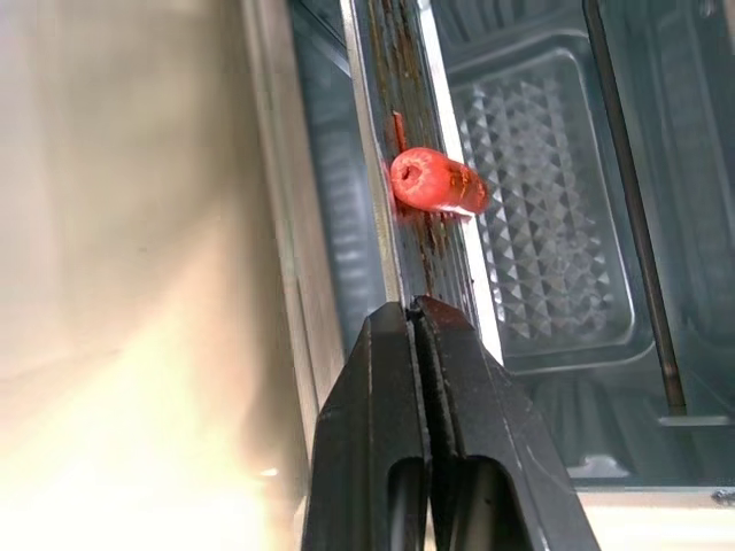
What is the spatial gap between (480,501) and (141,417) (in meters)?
0.13

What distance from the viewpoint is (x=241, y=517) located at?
0.571ft

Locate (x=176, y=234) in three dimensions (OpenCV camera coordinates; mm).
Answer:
(-73, -16, 177)

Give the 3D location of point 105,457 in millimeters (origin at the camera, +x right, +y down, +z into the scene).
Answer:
(-77, 54, 134)

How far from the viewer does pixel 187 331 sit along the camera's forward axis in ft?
0.57

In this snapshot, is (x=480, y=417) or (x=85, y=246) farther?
(x=85, y=246)

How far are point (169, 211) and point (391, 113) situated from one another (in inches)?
4.00

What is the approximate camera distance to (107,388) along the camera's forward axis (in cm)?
14.0

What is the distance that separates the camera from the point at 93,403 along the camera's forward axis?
13.5cm

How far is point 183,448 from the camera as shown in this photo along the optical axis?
0.522 ft

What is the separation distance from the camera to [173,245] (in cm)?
17.6

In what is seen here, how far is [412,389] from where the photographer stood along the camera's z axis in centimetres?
6.7

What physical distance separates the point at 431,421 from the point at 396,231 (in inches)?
2.10

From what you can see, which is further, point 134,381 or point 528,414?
point 134,381

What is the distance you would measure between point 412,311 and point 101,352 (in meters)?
0.11

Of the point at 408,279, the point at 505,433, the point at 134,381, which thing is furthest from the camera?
the point at 134,381

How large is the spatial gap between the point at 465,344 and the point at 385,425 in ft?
0.07

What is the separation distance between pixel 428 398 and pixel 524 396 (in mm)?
14

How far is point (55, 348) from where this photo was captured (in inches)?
5.10

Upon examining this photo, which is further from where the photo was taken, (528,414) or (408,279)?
(408,279)

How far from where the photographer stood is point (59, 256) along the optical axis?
0.14 metres

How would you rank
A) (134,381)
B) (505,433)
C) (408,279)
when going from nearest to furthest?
1. (505,433)
2. (408,279)
3. (134,381)

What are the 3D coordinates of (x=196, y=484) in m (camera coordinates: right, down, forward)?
(-0.059, 0.075, 0.160)
